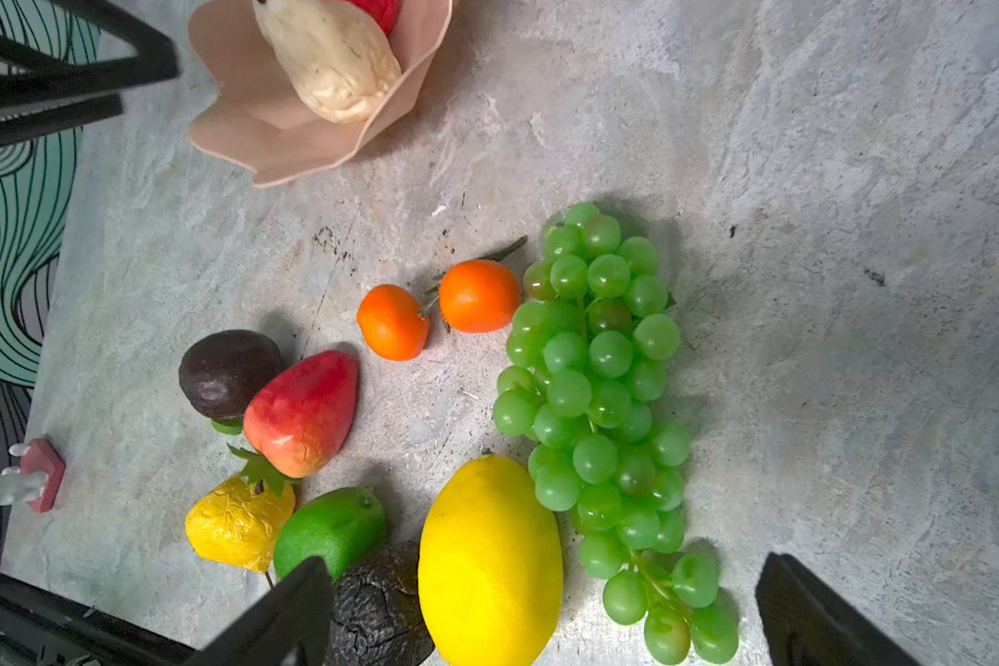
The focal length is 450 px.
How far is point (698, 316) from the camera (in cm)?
21.2
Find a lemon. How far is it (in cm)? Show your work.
Location: (488, 567)
Edges: (418, 573), (562, 567)
Size in pixels = √((562 - 418)² + (573 - 567)²) = 144 px
True size ≈ 6.2 cm
Depth = focal length × true size / size in pixels = 450 × 6.2 / 144 = 19.4 cm
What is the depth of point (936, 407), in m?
0.17
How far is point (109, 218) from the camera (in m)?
0.50
